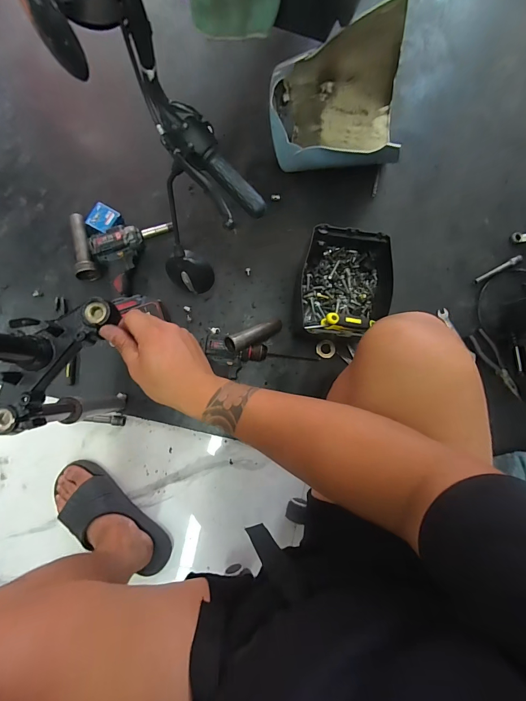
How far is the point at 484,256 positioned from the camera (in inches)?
33.05

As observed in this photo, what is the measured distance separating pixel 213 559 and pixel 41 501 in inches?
15.88

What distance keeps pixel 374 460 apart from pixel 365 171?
0.78 meters

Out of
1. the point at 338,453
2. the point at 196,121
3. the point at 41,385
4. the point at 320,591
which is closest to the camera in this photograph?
the point at 338,453

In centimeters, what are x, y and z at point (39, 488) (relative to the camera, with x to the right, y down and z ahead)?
(-49.9, 30.8, 70.8)

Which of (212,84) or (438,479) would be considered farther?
(212,84)

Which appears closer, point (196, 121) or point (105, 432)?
point (196, 121)

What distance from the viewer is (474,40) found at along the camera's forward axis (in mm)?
917

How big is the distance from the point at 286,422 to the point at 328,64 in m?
0.82

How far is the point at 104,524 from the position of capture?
624 mm

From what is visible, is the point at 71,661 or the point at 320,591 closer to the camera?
the point at 71,661

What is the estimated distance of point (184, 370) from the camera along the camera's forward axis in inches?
14.27

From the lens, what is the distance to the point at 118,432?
2.422ft

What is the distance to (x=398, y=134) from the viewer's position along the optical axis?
861 mm

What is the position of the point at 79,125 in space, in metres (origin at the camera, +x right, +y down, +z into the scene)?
(-0.459, -0.562, 0.819)

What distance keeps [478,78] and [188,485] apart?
4.181 feet

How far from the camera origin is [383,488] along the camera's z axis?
27.1 centimetres

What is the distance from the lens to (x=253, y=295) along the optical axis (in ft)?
2.61

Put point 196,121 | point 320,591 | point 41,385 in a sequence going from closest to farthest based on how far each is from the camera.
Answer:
point 320,591, point 41,385, point 196,121

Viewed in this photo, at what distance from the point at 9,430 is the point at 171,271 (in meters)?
0.44

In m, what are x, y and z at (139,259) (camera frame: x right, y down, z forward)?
(-0.296, -0.216, 0.780)

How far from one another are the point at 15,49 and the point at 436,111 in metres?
1.08

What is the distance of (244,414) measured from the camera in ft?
1.10
